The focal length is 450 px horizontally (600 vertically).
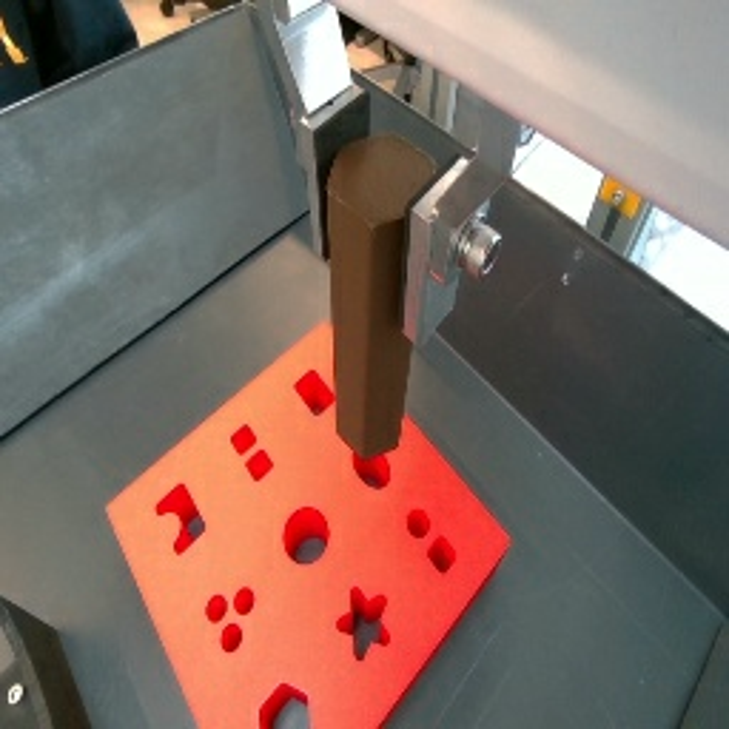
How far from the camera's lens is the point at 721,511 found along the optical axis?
33.6 centimetres

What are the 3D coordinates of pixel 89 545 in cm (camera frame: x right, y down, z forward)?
(-23.7, 12.1, 39.2)

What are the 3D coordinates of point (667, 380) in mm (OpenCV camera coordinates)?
(235, 9, 332)

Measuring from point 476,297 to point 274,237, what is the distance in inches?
10.84

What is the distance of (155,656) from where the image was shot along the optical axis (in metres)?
0.351

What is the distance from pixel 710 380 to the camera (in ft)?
1.016

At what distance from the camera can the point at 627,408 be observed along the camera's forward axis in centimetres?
36.4

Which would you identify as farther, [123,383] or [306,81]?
[123,383]

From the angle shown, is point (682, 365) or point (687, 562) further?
point (687, 562)

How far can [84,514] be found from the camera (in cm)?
40.6

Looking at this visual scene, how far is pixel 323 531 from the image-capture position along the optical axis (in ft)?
1.212

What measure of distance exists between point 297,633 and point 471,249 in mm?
268

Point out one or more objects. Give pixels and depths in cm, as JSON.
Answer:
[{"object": "peg", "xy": [365, 314], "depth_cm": 14.1}]

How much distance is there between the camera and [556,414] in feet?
1.376

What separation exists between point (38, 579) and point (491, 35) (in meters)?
0.463

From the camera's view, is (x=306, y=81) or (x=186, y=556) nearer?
(x=306, y=81)

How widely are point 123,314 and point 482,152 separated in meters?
0.479

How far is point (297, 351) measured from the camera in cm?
42.7
